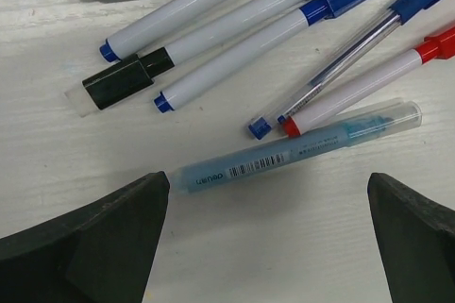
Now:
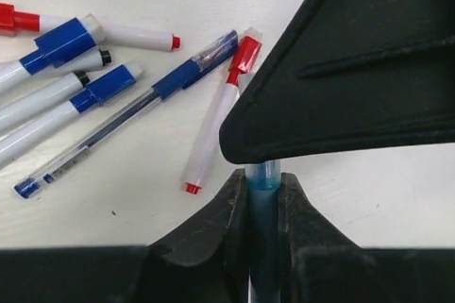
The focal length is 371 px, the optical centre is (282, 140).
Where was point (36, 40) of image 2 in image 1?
out of view
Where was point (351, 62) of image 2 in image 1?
out of view
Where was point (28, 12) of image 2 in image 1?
out of view
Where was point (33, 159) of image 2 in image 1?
[253, 74]
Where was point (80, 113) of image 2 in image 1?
[309, 25]
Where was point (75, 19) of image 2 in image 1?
out of view
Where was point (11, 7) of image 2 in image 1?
out of view
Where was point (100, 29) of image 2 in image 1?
out of view
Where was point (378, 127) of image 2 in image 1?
moved
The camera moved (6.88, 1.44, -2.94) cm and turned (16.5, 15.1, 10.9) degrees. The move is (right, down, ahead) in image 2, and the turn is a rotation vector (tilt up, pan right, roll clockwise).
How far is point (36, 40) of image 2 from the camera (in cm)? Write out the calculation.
Match in image 1: out of view, so can't triangulate
Estimated depth ≈ 17.2 cm
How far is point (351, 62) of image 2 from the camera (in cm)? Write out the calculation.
Match in image 1: out of view, so can't triangulate
Estimated depth ≈ 9.7 cm
